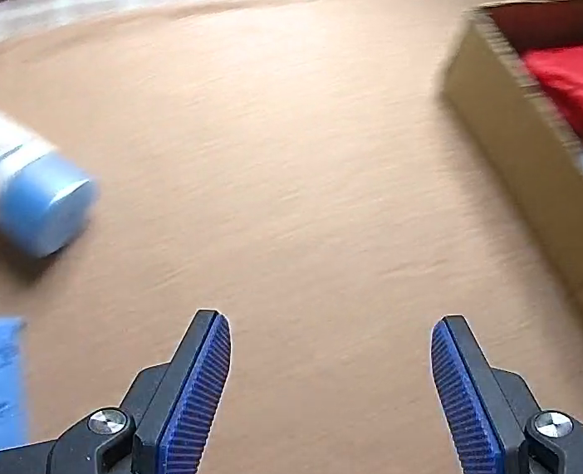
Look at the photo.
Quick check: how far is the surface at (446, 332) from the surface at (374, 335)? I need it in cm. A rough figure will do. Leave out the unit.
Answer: 11
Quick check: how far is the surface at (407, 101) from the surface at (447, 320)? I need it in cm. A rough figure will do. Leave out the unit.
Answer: 20
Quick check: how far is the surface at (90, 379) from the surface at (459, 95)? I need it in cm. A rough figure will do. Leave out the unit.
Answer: 24
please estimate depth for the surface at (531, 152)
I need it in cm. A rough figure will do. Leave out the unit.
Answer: 23
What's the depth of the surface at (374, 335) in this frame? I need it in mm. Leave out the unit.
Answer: 223
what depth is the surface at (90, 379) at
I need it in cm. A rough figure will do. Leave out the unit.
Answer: 20
